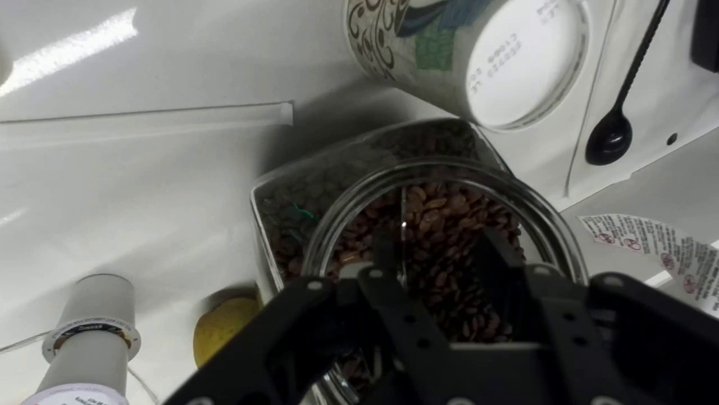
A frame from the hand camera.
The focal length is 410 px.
- With the point at (256, 362) as zero, what's the depth of the beans at (433, 219) in centimeters? Answer in a sentence.
- My estimate is 13.0 cm.
- For this image, determine the depth of the point at (546, 37). (Unit: centimeters) Tell me briefly.
- Around 17.0 cm.
- farther from camera: the point at (424, 18) than the point at (355, 20)?
- no
- the point at (136, 64) vs the point at (220, 147), which is further away
Answer in a sentence.
- The point at (220, 147) is farther.
